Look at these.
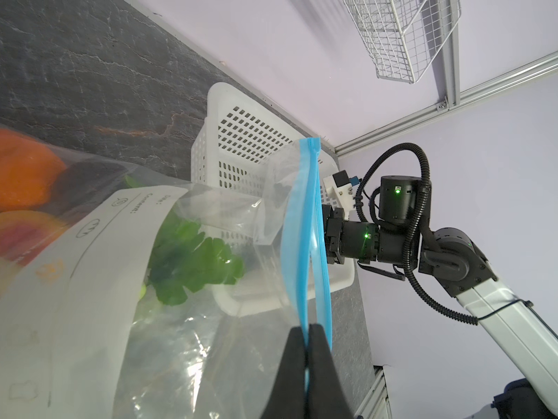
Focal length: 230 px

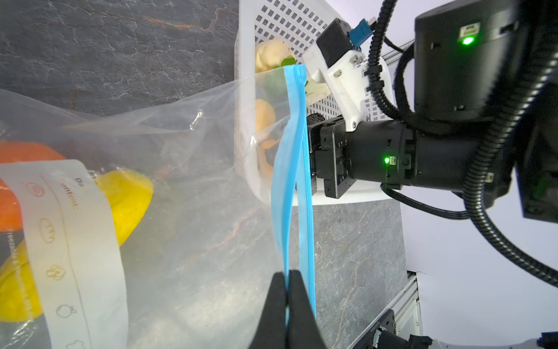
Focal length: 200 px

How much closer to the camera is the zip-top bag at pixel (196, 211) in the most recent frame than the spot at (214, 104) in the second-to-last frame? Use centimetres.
4.1 centimetres

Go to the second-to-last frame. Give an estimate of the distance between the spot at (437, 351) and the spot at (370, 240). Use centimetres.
57.1 centimetres

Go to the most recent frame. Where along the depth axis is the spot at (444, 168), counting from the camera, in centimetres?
14.2 centimetres

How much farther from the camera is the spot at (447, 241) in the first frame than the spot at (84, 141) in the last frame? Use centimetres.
11.1 centimetres

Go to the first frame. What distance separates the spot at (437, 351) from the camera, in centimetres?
65.5 centimetres

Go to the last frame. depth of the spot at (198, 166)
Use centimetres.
25.2 centimetres

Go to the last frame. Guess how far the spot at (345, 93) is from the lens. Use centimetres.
18.0 centimetres

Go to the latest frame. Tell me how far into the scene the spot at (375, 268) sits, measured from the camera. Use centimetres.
50.9 centimetres

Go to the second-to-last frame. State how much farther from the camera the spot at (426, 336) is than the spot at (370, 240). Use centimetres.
33.0 centimetres

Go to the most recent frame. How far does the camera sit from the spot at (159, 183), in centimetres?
22.4 centimetres

